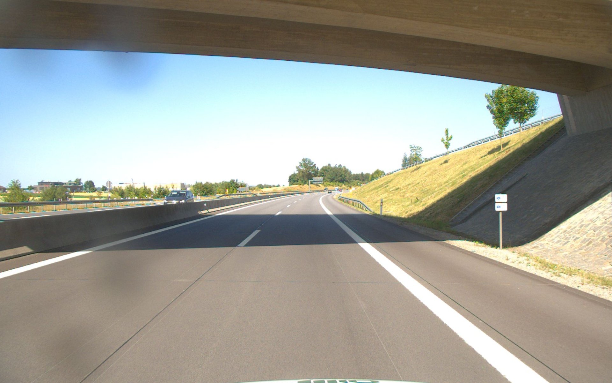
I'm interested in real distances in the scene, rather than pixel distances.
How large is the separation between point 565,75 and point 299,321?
25208 millimetres

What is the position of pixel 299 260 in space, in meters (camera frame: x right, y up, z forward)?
(-0.26, -1.53, 11.47)

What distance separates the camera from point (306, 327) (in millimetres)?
5821

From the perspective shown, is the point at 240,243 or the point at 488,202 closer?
the point at 240,243

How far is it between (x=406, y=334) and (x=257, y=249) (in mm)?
8371

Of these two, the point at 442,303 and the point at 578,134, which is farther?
the point at 578,134

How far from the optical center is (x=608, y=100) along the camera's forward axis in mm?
25591

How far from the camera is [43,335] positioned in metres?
5.39

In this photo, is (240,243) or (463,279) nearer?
(463,279)

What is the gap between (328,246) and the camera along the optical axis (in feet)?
47.8

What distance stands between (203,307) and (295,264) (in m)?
4.26

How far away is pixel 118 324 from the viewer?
5894mm

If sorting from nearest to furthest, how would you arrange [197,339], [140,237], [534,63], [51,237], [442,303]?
[197,339], [442,303], [51,237], [140,237], [534,63]

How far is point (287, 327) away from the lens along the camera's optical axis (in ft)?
19.1

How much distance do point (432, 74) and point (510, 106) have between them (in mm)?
26771

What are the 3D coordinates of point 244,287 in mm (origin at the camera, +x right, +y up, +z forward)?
(-1060, -1495, 8172)

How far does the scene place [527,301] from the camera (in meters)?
7.46

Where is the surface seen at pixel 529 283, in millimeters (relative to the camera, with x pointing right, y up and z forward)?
(3788, -1564, 8901)

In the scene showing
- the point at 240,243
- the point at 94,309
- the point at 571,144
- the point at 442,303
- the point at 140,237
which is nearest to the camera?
the point at 94,309

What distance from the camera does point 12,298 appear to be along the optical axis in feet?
23.5

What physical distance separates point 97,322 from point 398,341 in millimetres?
3435

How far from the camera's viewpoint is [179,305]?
689 centimetres

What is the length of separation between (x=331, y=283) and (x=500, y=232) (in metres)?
15.3
